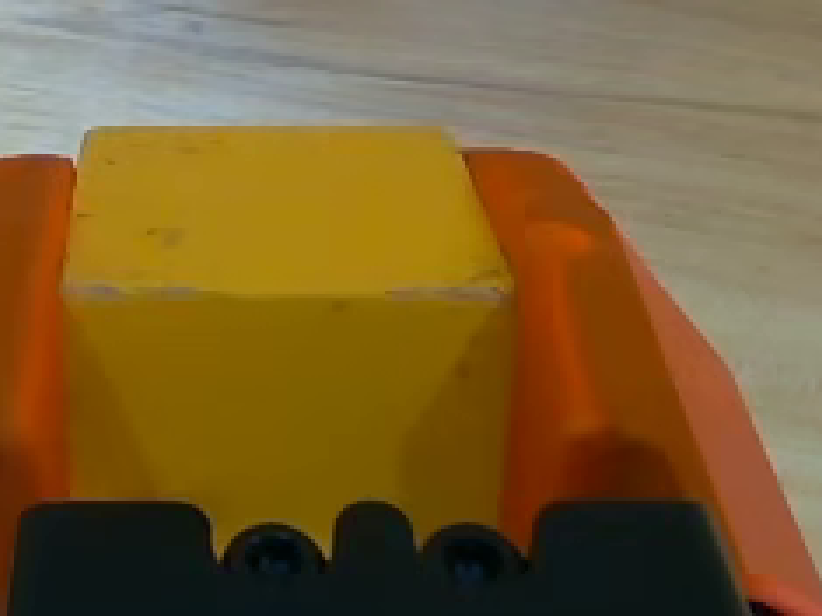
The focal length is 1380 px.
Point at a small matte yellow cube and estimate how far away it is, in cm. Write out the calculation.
Position in the image: (292, 292)
Edge pixels: (72, 338), (512, 333)
Apparent size = √((512 - 72)² + (338 - 333)²) = 440 px
Real size ≈ 3.8 cm
Depth = focal length · real size / apparent size = 1380 · 3.8 / 440 = 11.9 cm
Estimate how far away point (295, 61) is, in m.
0.26
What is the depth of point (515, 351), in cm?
11.8
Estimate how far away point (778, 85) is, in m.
0.26
